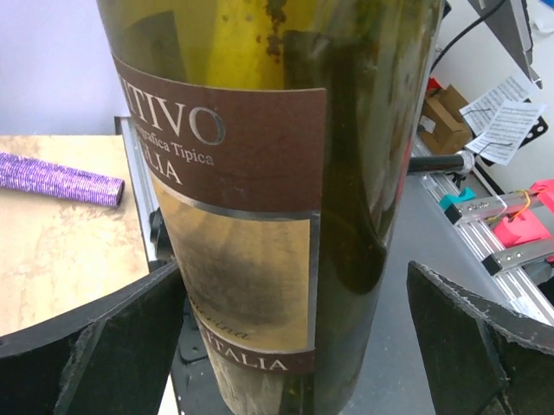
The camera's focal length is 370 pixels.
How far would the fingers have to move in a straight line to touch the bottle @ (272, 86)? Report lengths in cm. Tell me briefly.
That's about 9.7 centimetres.
